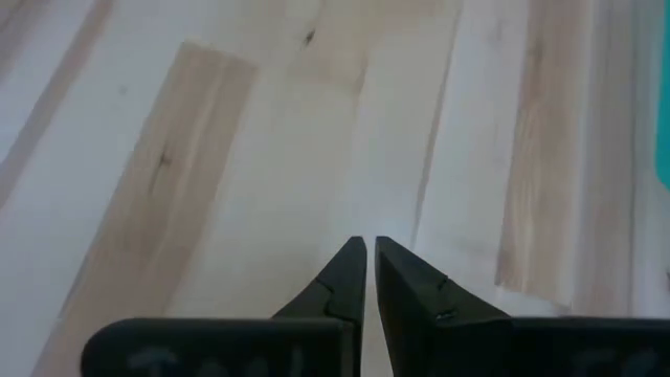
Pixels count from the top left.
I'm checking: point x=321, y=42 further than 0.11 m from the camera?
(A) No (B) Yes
B
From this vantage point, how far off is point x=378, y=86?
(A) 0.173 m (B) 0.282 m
A
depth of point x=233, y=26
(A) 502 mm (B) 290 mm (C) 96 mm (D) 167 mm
D
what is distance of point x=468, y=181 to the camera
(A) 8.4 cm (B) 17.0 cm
B
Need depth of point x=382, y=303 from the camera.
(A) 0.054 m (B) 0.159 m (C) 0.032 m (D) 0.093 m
D
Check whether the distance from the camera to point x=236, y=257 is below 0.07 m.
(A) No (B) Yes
A
